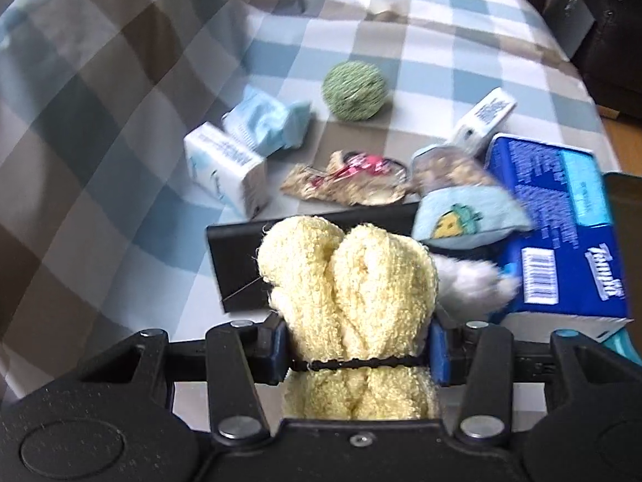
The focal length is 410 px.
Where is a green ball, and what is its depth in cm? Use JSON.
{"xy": [357, 91], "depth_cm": 37.3}
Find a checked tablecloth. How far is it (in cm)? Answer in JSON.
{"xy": [83, 159], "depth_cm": 24.4}
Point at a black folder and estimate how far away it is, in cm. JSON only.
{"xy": [243, 258], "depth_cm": 26.6}
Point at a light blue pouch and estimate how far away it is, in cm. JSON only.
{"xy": [470, 217], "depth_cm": 25.3}
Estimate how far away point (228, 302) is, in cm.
27.4
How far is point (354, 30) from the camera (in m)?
0.489
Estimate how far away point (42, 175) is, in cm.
20.9
